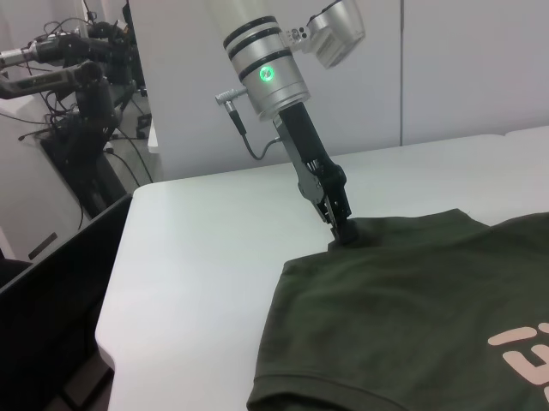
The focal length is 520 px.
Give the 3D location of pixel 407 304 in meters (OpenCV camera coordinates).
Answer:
(0.109, 0.082, 0.443)

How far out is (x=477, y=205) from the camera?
61.4cm

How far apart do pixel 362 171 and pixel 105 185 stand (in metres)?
1.22

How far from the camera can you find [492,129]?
0.89 metres

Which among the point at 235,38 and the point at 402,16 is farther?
the point at 402,16

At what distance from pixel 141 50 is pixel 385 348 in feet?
1.88

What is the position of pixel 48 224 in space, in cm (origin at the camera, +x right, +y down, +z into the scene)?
(-73.9, 5.4, 167.6)

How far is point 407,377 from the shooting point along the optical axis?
1.200ft

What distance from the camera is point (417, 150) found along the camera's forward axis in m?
0.83

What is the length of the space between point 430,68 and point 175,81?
0.40m

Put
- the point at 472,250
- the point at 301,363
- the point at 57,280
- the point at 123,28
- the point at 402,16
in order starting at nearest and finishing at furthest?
1. the point at 301,363
2. the point at 472,250
3. the point at 57,280
4. the point at 402,16
5. the point at 123,28

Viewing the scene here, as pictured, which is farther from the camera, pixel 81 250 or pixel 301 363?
pixel 81 250

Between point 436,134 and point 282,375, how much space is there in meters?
0.62

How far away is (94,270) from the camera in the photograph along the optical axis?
0.69m

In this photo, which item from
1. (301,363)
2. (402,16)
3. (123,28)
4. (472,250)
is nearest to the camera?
(301,363)

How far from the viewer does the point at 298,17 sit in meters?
0.77

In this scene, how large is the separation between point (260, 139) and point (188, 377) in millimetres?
502

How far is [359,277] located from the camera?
486 mm

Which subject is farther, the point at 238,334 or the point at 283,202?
the point at 283,202

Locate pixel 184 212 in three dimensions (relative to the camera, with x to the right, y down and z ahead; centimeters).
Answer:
(-12.7, 0.7, 69.0)

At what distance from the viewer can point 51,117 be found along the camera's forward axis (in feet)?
5.08

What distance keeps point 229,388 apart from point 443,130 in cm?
64.0

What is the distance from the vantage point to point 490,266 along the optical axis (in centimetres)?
48.4
